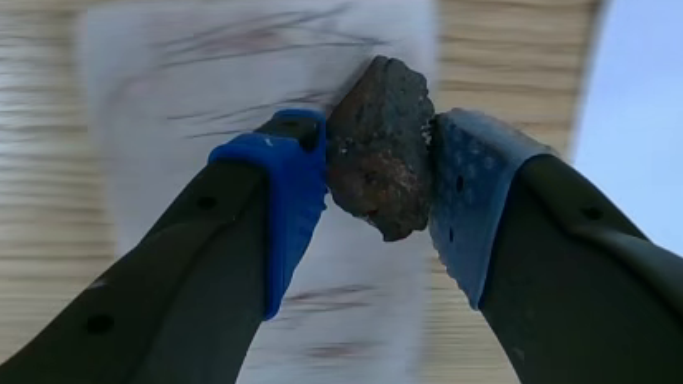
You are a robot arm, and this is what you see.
the rough brown mineral chunk est. width - 20 mm
sensor-to-rough brown mineral chunk distance - 127 mm
